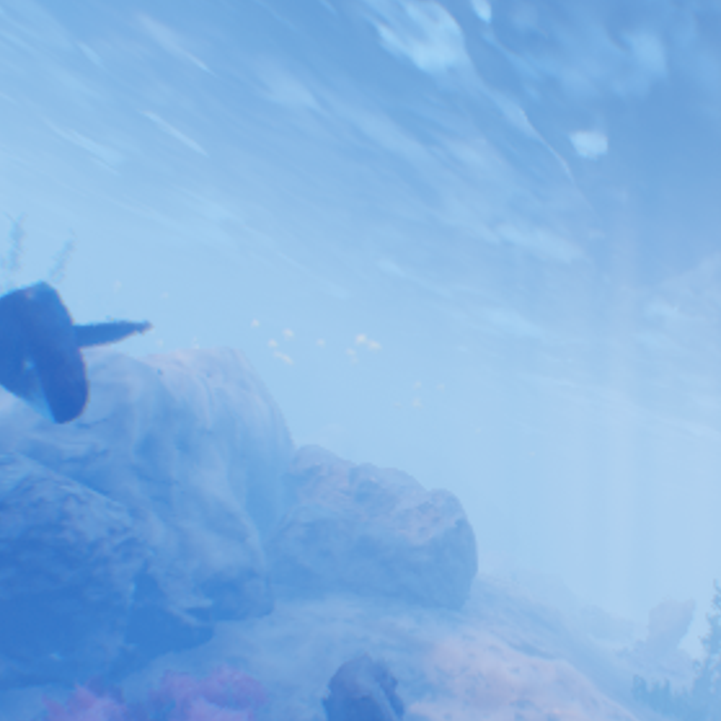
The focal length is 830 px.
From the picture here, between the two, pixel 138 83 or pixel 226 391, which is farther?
pixel 138 83

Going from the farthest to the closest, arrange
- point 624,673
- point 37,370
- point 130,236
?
1. point 130,236
2. point 624,673
3. point 37,370

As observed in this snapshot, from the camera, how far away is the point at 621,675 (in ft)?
73.7

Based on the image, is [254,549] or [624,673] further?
[624,673]

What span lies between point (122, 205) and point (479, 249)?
24.7 metres

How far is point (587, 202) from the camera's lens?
23.8m

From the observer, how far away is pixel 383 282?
43158mm

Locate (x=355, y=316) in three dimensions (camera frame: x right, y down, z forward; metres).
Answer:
(0.07, -2.51, 55.22)

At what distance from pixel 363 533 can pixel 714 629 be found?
32.2 ft

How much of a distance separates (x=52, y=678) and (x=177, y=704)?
2060mm

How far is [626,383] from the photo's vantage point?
143 feet

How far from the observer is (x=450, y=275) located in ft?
121

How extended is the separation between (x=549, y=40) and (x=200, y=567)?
495 inches

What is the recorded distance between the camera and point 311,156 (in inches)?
1169

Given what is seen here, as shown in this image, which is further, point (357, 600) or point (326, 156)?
point (326, 156)

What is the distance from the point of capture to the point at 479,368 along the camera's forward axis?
56325 millimetres

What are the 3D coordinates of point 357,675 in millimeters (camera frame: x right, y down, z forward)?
(-25, 4834, 12270)

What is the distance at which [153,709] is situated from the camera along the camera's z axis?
1387 cm

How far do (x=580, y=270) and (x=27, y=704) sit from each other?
22402 mm

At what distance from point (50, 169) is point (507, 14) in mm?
35520

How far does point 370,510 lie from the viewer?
21763 mm

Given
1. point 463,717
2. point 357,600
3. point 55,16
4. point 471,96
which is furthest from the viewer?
point 55,16

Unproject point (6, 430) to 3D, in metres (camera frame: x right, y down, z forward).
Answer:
(-6.31, 1.44, 16.62)
